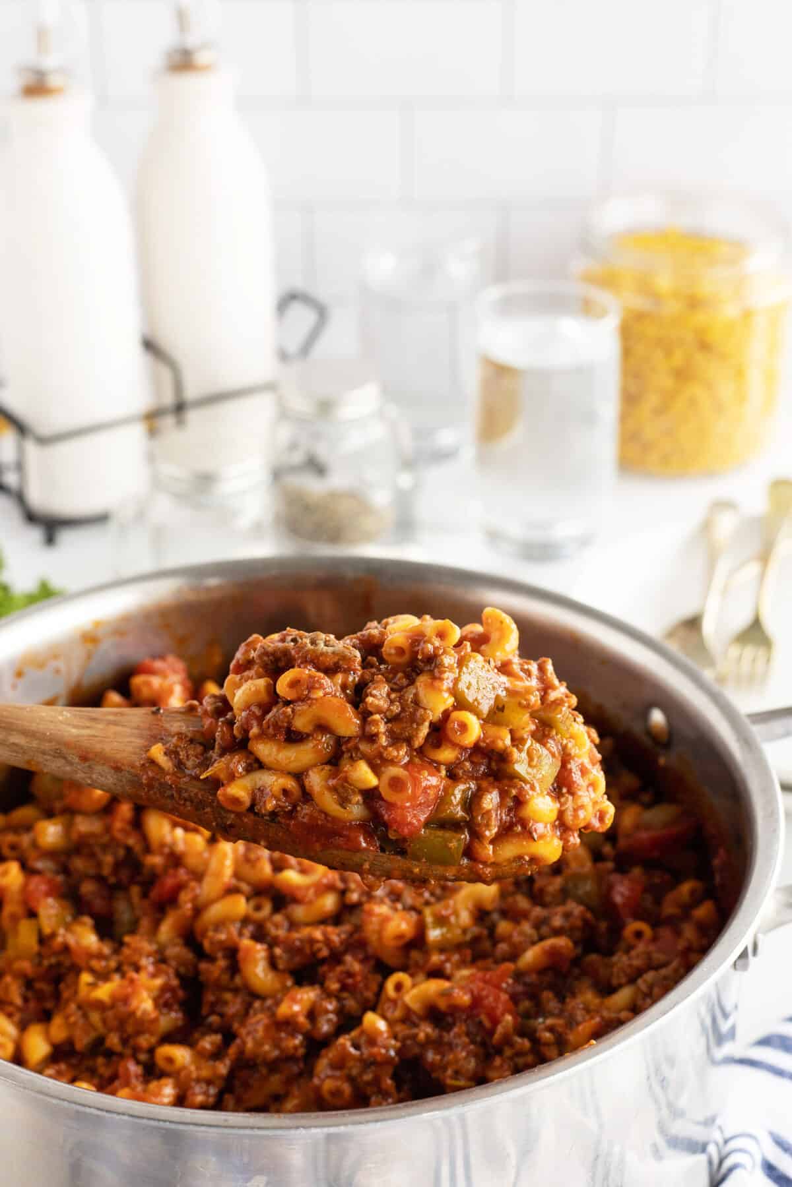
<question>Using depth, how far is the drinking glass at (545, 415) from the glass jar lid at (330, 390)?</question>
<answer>Somewhere around 10.2 cm.</answer>
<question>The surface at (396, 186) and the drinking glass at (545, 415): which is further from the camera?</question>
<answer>The surface at (396, 186) sits farther back.</answer>
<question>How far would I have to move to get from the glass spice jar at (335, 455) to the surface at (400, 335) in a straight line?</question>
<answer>Around 11.9 cm, point to point.</answer>
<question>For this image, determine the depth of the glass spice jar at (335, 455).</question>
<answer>Somewhere near 96.0 cm.</answer>
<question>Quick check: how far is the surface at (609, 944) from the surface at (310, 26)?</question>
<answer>Best guess: 54.1 cm.</answer>
